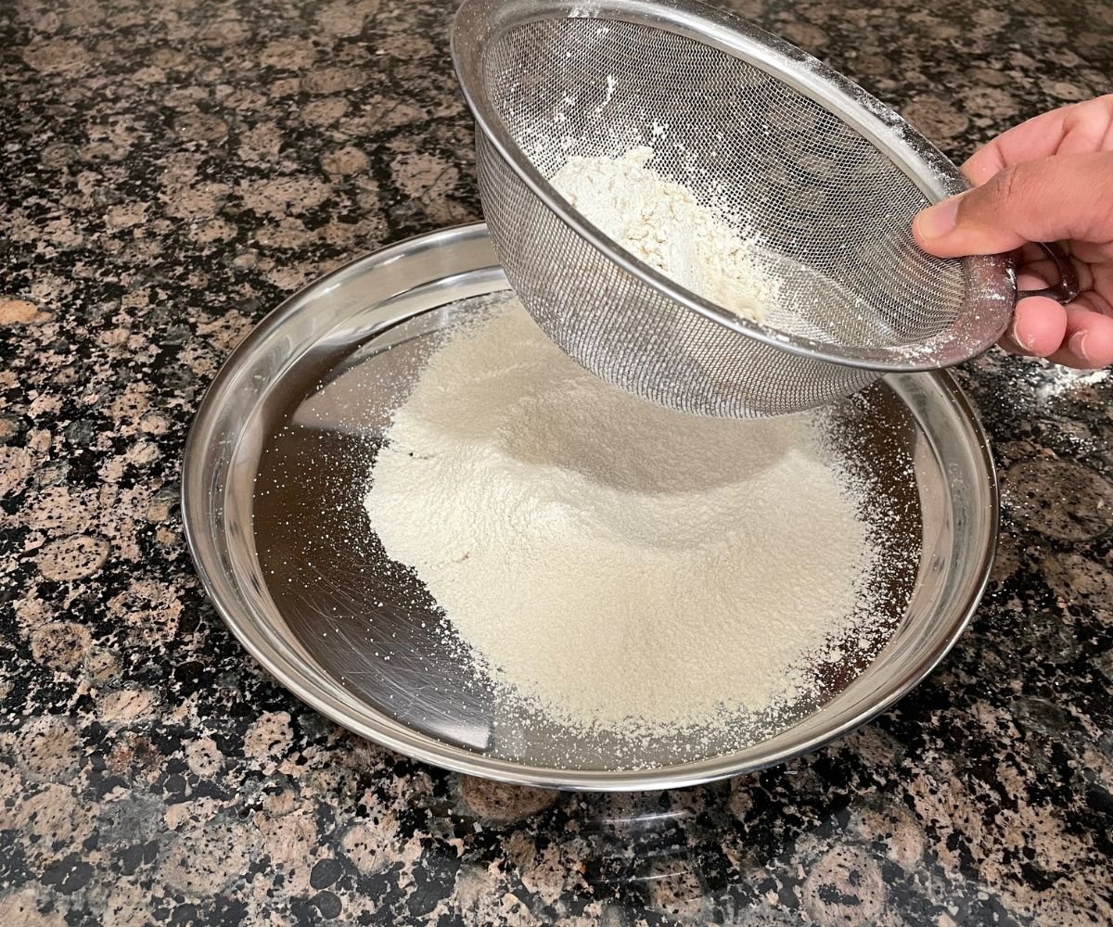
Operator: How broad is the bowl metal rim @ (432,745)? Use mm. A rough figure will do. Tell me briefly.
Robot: 285 mm, roughly.
